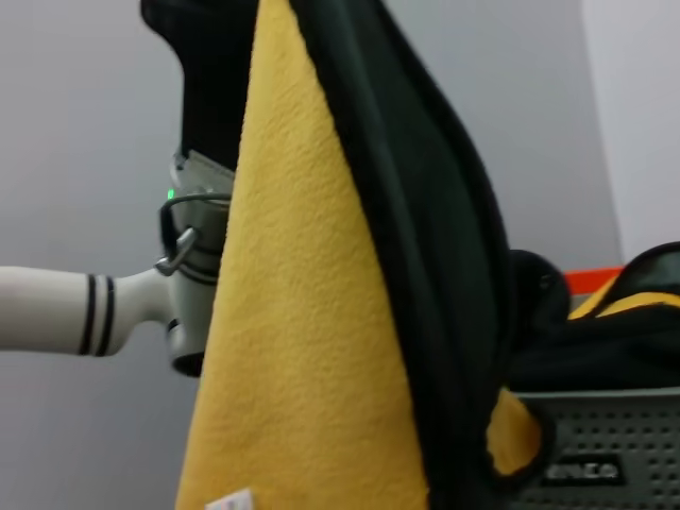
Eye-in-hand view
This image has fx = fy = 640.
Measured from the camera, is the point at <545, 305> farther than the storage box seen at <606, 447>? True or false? True
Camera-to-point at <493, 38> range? Around 0.720 m
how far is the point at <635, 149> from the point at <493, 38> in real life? Around 0.196 m
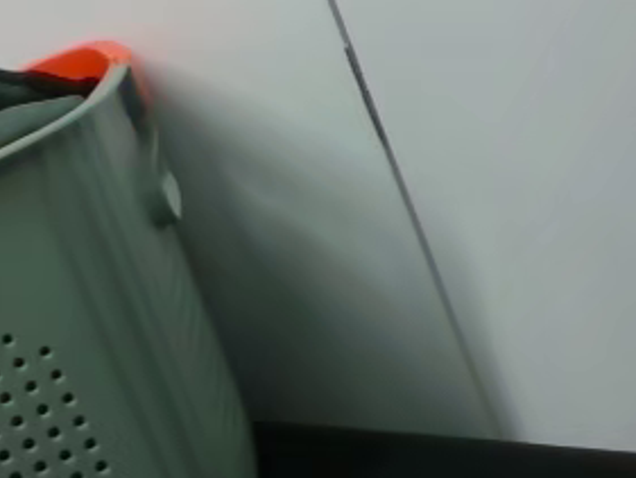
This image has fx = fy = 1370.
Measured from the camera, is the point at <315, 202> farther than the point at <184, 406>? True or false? True
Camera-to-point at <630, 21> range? Around 0.484 m
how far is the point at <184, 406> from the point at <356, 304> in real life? Around 0.137 m
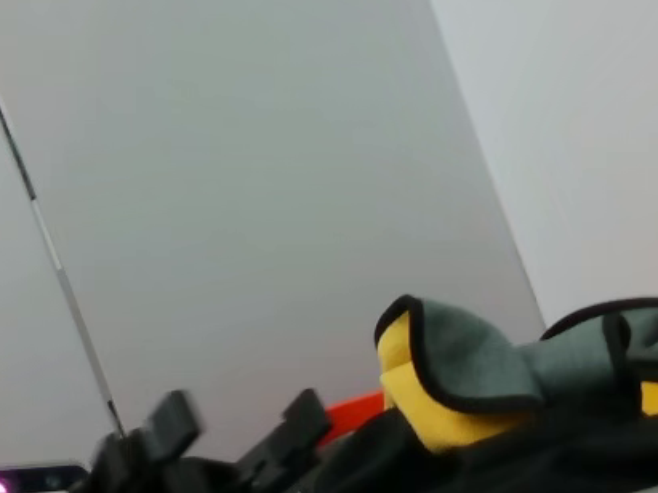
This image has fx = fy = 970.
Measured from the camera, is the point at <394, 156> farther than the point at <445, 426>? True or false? True
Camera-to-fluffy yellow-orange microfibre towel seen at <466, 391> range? Around 0.574 m
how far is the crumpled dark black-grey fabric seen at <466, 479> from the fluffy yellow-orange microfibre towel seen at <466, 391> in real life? Around 0.053 m
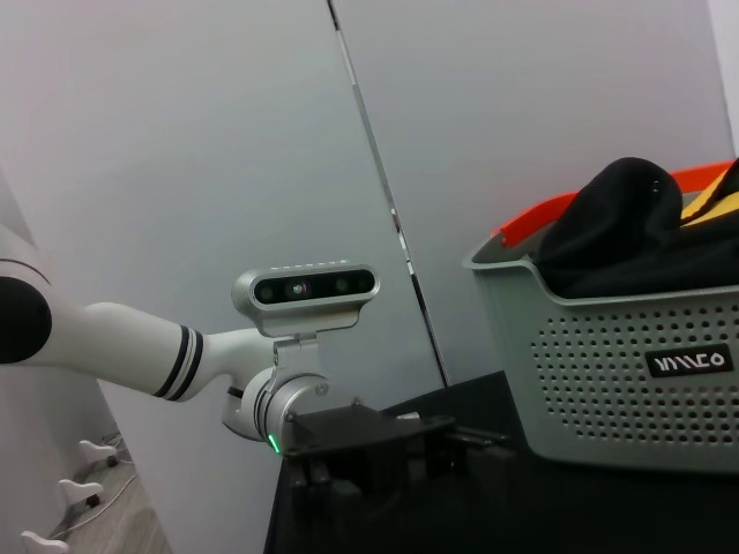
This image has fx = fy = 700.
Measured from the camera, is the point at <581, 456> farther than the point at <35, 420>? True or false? False
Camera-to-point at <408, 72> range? Around 0.751 m
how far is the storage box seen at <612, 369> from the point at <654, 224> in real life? Around 0.114 m
